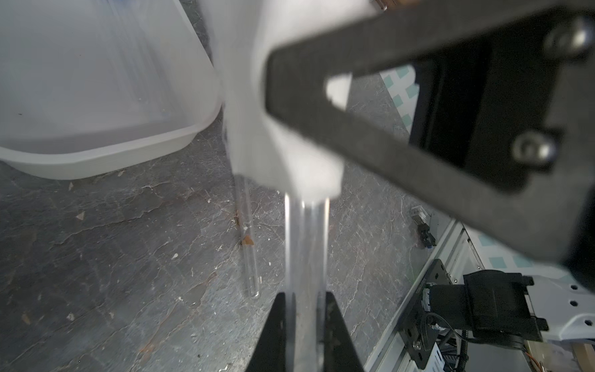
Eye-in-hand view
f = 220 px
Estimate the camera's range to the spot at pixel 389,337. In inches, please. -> 13.0 in
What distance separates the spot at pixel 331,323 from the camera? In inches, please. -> 3.0 in
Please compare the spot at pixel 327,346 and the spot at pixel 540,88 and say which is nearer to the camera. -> The spot at pixel 540,88
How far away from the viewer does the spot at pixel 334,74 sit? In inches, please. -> 2.0 in
